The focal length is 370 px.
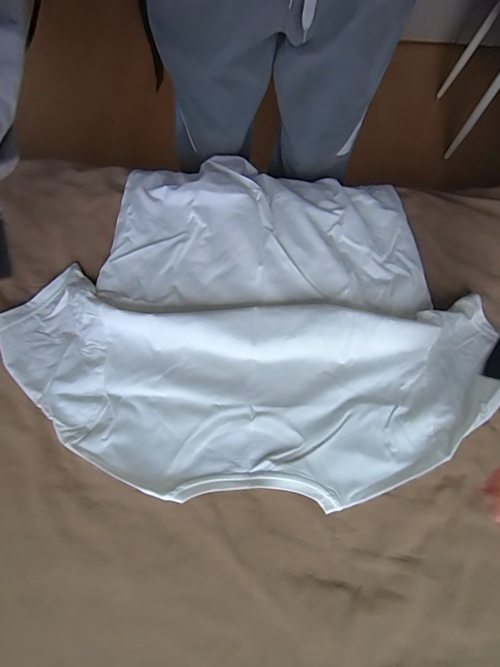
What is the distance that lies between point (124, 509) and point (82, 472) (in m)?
0.08

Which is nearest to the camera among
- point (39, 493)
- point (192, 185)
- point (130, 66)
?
point (39, 493)

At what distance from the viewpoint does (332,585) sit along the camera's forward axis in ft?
1.40

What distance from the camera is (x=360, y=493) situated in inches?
18.36

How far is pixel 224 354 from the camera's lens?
538 millimetres

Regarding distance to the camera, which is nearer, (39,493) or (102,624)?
(102,624)

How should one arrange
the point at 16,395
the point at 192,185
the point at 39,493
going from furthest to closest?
the point at 192,185
the point at 16,395
the point at 39,493

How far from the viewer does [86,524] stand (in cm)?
44.0

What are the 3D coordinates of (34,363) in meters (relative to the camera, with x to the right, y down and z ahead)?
(-0.306, 0.044, 0.524)

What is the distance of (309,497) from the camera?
46.1 cm

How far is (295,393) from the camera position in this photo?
0.52 meters

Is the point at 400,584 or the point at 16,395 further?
the point at 16,395

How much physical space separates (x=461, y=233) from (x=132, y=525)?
66.8 cm

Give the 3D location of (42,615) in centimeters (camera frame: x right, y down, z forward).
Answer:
(-23.1, 31.5, 39.5)

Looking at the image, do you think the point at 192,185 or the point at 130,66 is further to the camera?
the point at 130,66

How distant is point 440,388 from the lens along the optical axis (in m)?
0.52

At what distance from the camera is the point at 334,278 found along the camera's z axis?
57.8cm

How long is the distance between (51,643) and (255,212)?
622 mm

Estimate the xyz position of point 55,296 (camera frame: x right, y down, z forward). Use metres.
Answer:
(-0.296, -0.055, 0.569)

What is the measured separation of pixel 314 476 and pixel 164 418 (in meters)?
0.21

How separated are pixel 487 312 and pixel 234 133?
536 mm

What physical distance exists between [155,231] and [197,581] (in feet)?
1.66

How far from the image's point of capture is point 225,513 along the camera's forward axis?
45.8 cm
